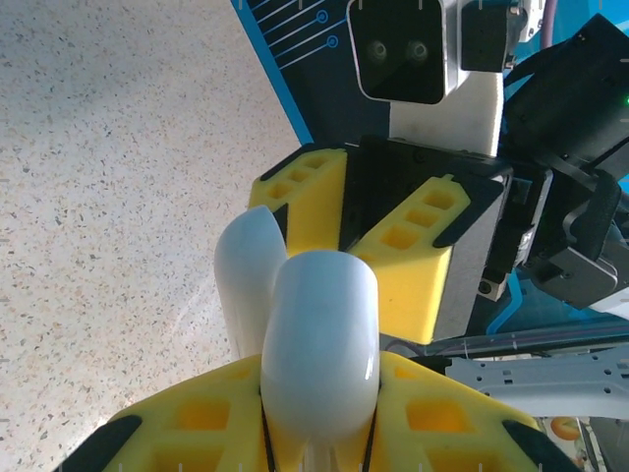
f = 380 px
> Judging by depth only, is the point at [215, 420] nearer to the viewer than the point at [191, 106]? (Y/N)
Y.
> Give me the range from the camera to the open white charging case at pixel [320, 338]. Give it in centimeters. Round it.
6 cm from the camera.
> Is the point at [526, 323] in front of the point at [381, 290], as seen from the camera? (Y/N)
N.
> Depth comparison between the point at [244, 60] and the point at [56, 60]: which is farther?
It would be the point at [244, 60].
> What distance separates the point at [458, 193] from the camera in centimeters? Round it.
The point at [458, 193] sits about 13 cm away.
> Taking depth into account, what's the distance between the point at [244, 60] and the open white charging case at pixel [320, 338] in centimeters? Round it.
Straight line: 52 cm.
